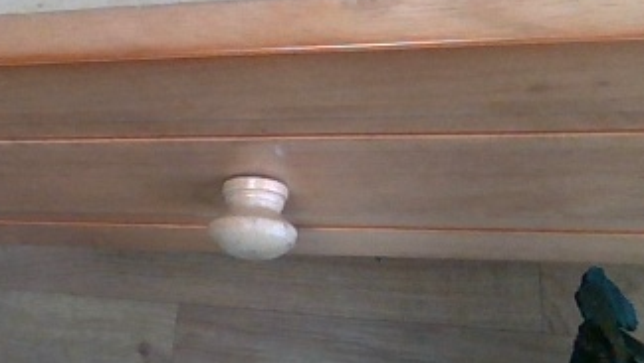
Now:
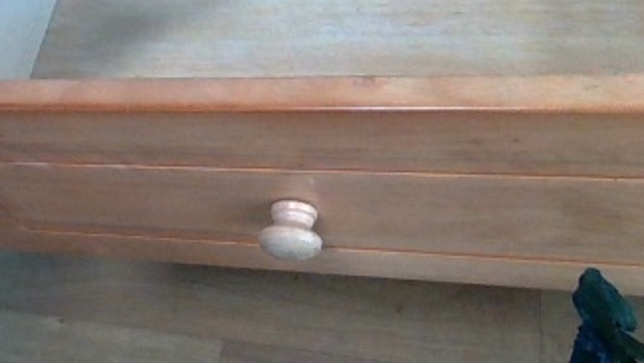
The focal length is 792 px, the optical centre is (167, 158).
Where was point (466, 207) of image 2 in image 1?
[505, 176]
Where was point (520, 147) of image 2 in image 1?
[608, 94]
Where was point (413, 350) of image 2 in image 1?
[395, 303]
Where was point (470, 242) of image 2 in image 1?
[501, 217]
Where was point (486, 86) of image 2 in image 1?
out of view
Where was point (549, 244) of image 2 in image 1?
[613, 216]
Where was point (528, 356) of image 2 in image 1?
[526, 303]
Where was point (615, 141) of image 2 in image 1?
out of view
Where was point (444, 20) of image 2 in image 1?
out of view
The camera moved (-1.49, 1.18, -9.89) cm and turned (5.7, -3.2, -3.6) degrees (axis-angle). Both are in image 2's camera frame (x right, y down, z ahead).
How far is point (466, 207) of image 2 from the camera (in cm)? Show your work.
In image 1: (505, 176)
Lens distortion: small
With the camera's turn undone = (505, 176) rotated by (-5.7, 3.2, 3.6) degrees = (557, 280)
Disparity in x = 557 - 466 = 91 px
Pixels from centre = 557 - 167 = 390 px
Depth = (focal length * move right - pixels from centre * move ahead) / disparity = (792 * (-1.49) - 390 * (-9.89)) / 91 = (-1180.08 - (-3857.1)) / 91 = 2677.02 / 91 = 29.4 cm
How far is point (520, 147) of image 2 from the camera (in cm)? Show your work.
In image 1: (608, 94)
Lens distortion: small
With the camera's turn undone = (608, 94) rotated by (-5.7, 3.2, 3.6) degrees = (668, 202)
Disparity in x = 668 - 520 = 148 px
Pixels from centre = 668 - 167 = 501 px
Depth = (focal length * move right - pixels from centre * move ahead) / disparity = (792 * (-1.49) - 501 * (-9.89)) / 148 = (-1180.08 - (-4954.89)) / 148 = 3774.81 / 148 = 25.5 cm
